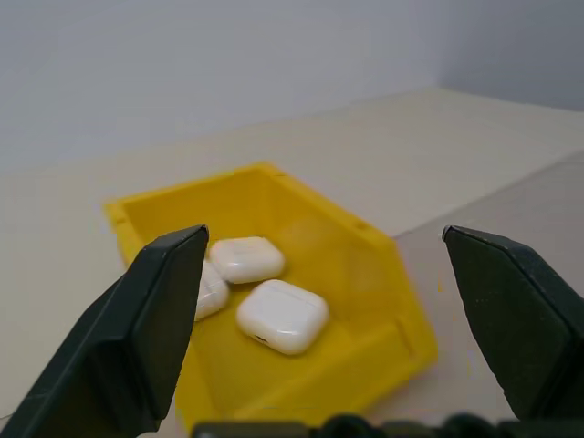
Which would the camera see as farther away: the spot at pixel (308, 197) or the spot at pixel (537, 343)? the spot at pixel (308, 197)
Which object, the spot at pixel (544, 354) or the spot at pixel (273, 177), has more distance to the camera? the spot at pixel (273, 177)
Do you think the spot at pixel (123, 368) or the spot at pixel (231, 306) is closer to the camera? the spot at pixel (123, 368)
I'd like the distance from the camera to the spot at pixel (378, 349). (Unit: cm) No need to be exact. 16cm
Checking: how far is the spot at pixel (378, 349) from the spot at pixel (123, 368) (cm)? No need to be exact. 12cm
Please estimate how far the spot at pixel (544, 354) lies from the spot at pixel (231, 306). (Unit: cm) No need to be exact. 20cm
